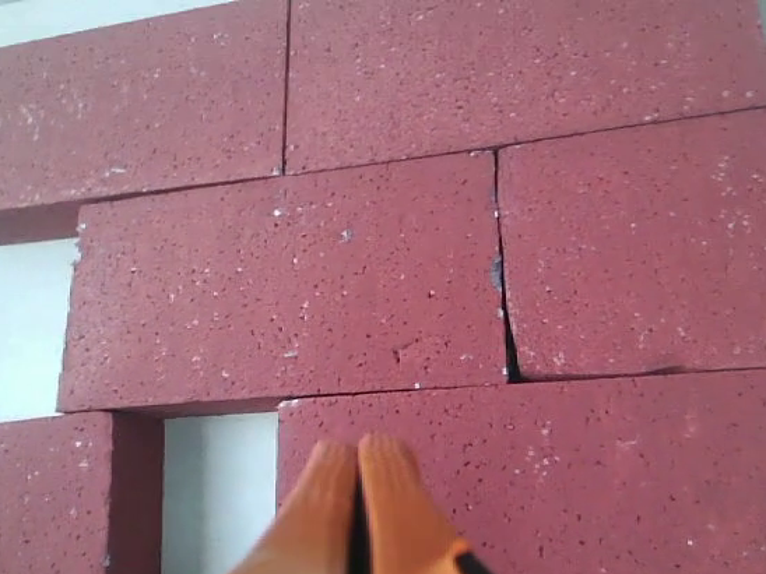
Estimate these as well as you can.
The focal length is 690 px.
Operator: For the next grasp on the brick at pixel [41, 509], shift left or shift right?
Robot: Left
Operator: For the brick at pixel [41, 509], give the up-or-down offset from the gripper's boresight in the wrist image. In cm, please. No need to be exact.
Robot: 15 cm down
Operator: Along the approach direction, how far must the gripper still advance to reach the brick at pixel [41, 509], in cm? No need to be exact.
Robot: 20 cm
